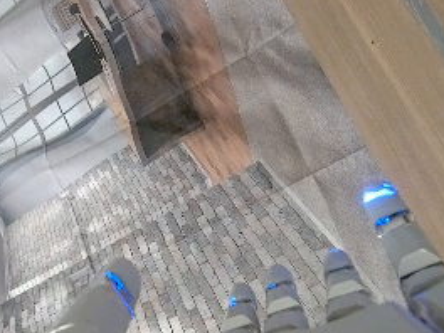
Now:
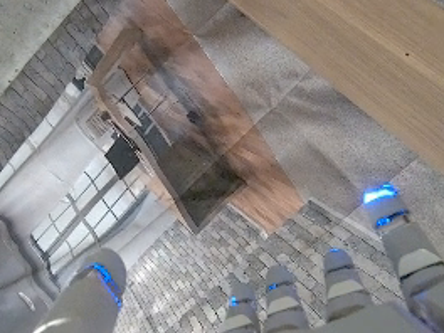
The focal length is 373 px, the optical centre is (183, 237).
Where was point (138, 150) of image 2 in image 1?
[104, 58]
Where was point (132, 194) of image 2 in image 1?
[88, 104]
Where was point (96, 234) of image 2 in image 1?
[45, 137]
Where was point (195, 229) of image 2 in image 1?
[145, 160]
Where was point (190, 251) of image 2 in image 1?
[136, 180]
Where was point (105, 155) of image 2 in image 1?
[67, 53]
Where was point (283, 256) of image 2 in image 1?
[222, 209]
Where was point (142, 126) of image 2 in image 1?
[112, 33]
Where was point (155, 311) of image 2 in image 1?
[90, 231]
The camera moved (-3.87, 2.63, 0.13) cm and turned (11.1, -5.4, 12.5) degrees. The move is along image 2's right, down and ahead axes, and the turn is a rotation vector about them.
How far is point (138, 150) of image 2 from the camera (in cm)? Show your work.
Same point in image 1: (104, 58)
Lens distortion: small, but non-square pixels can throw off triangulation
Estimated depth ≈ 76.3 cm
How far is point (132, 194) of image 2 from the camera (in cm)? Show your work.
Same point in image 1: (88, 104)
Lens distortion: small, but non-square pixels can throw off triangulation
Estimated depth ≈ 74.8 cm
